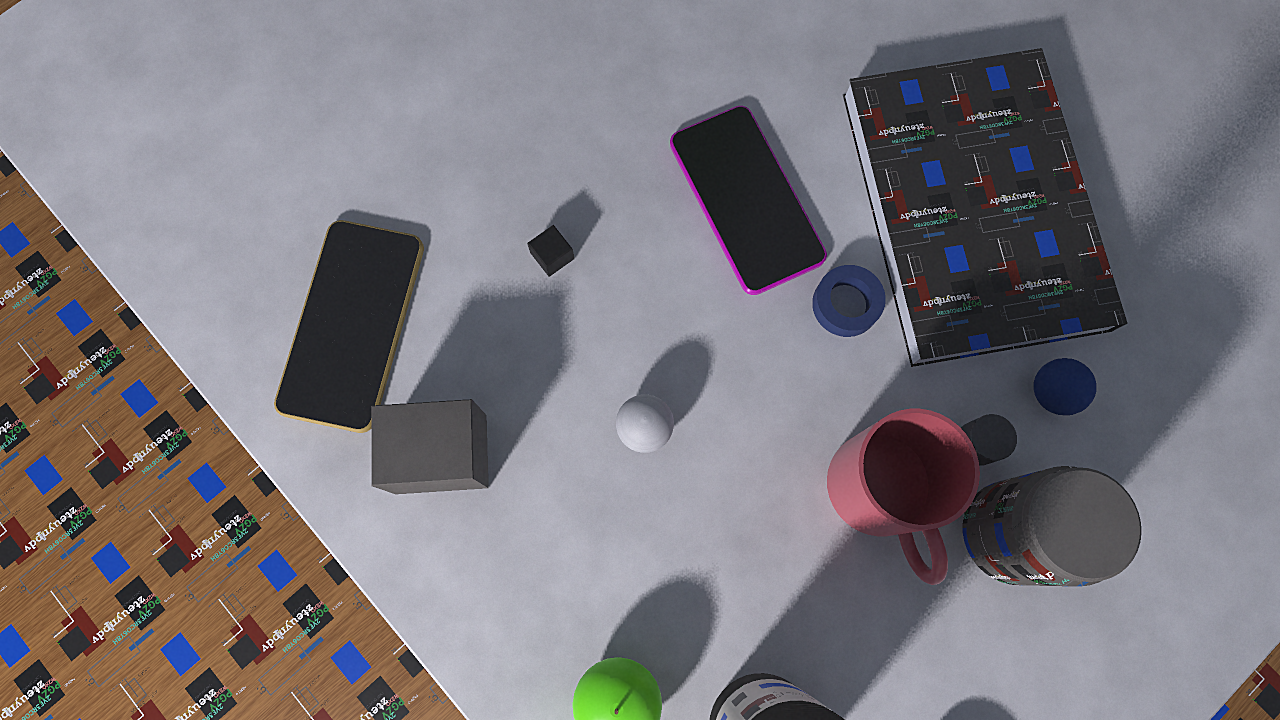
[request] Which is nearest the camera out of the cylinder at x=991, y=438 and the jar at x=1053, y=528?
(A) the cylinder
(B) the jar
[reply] B
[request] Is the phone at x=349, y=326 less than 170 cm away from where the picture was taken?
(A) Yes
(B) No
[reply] A
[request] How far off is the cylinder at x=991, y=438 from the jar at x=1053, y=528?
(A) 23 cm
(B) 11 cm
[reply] B
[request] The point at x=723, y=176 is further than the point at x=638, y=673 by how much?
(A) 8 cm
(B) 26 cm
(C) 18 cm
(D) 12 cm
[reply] D
